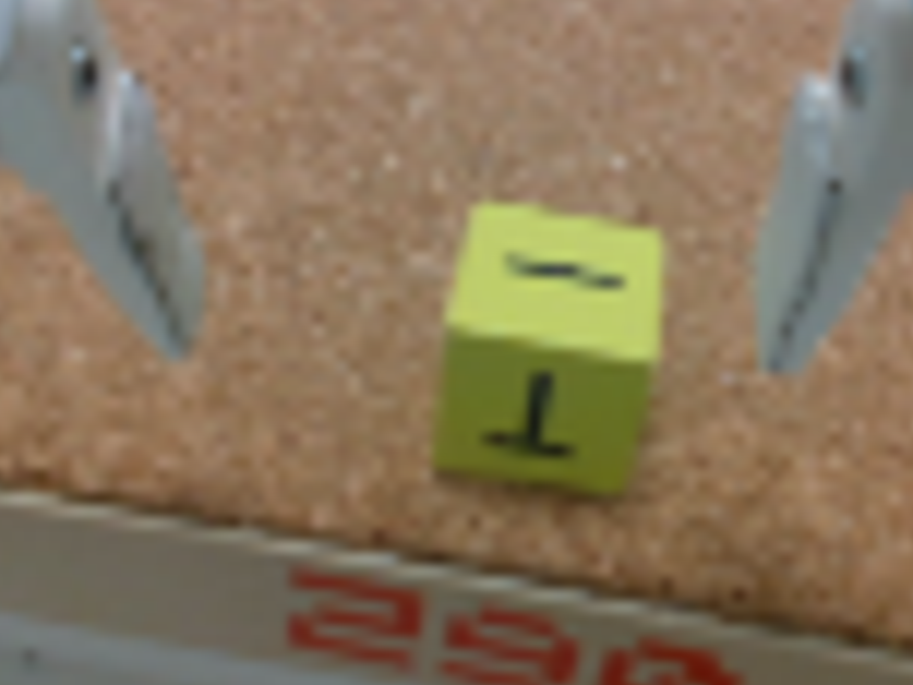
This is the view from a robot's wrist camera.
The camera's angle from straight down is 45 deg.
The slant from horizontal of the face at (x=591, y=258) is 1 deg.
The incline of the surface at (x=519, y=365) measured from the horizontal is 85 deg.
